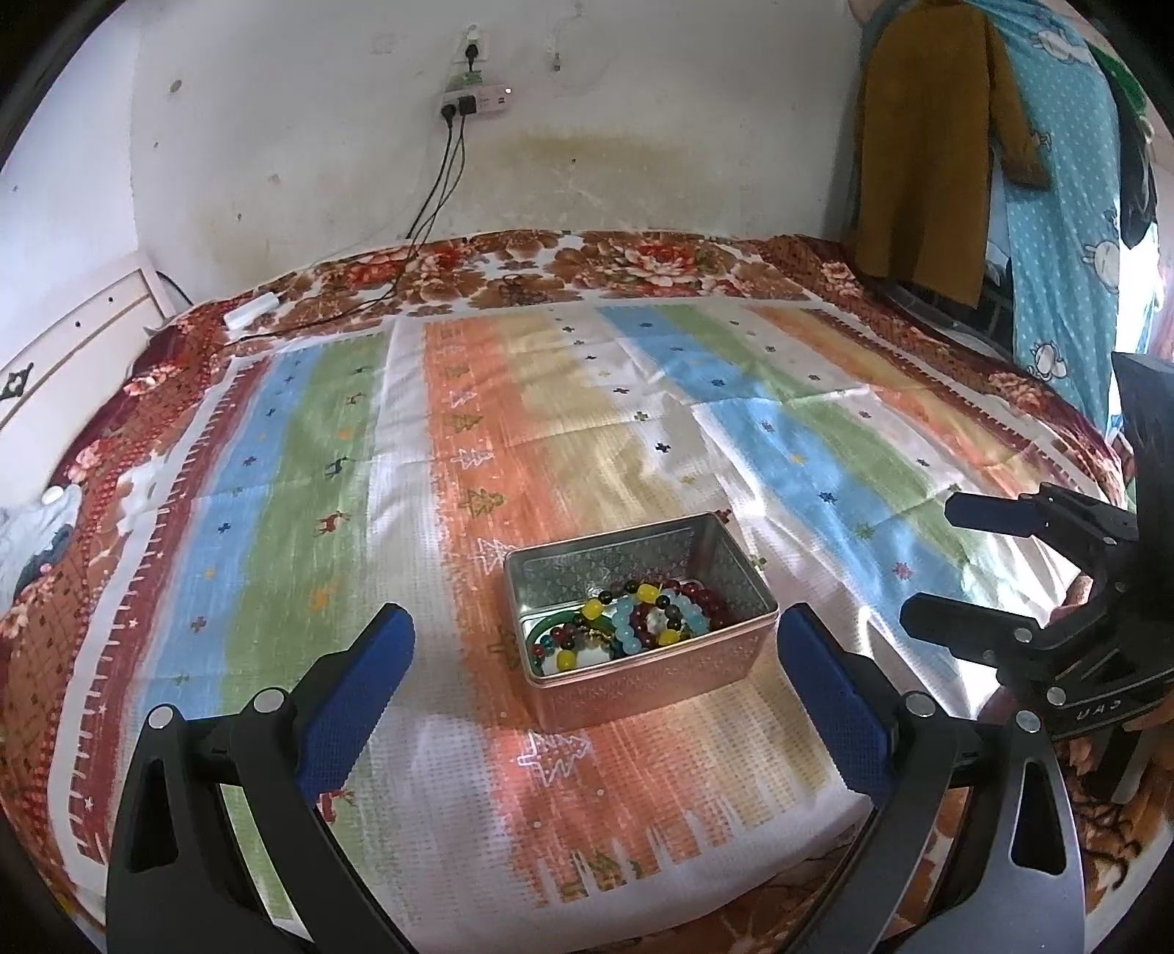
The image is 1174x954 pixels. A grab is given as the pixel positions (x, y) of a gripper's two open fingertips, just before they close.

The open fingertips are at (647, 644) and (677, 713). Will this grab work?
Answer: Yes

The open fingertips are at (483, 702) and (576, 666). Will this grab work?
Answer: Yes

